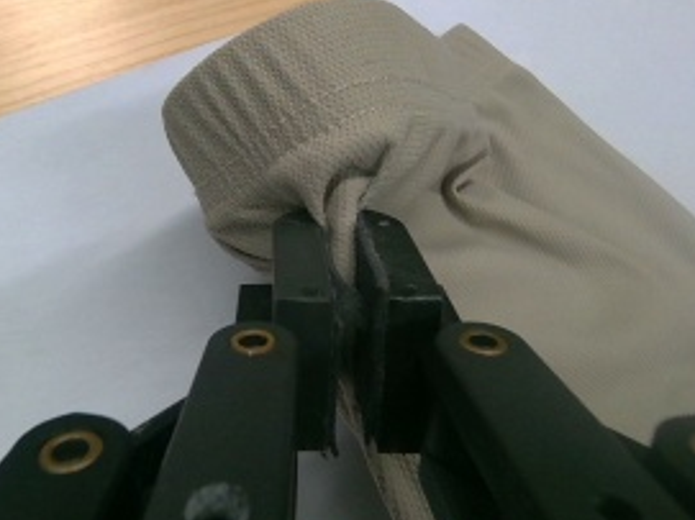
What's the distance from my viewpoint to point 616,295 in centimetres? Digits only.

17.9

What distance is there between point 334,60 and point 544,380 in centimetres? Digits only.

7.1

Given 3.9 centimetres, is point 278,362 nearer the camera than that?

No.

